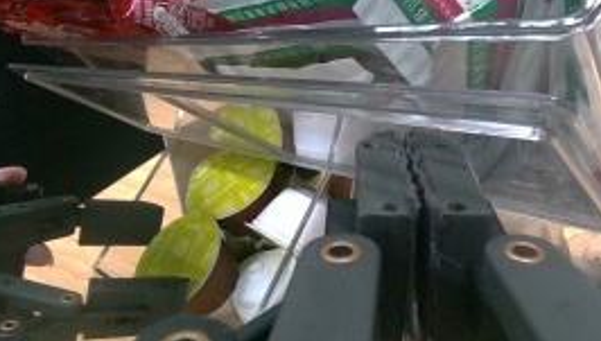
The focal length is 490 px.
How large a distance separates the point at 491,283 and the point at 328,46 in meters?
0.07

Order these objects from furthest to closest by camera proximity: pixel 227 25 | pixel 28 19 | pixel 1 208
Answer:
pixel 1 208 > pixel 28 19 > pixel 227 25

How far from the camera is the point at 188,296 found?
0.23 m

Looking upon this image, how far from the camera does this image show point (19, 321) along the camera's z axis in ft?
0.62

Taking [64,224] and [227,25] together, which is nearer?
[227,25]

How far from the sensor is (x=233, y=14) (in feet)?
0.53

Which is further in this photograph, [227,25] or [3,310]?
[3,310]

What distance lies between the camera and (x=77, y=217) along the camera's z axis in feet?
0.88

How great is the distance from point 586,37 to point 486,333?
0.153 feet

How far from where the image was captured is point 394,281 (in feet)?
0.27

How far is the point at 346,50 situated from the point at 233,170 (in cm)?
17.0

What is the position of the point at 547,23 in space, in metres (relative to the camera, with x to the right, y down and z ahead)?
(0.037, -0.022, 0.069)

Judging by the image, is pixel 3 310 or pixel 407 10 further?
pixel 3 310

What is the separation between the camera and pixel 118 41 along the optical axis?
0.18 metres

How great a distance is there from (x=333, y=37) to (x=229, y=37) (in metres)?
0.04

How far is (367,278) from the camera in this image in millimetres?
67

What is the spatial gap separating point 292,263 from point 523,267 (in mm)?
174

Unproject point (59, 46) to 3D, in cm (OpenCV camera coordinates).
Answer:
(-10.8, -5.7, 23.4)

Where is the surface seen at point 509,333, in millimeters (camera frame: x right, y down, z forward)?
(27, 21, 62)

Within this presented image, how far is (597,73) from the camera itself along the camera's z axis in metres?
0.08

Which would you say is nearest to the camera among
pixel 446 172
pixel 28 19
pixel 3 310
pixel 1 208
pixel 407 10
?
pixel 446 172

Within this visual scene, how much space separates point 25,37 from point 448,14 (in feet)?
0.69

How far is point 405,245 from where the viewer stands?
0.08 m
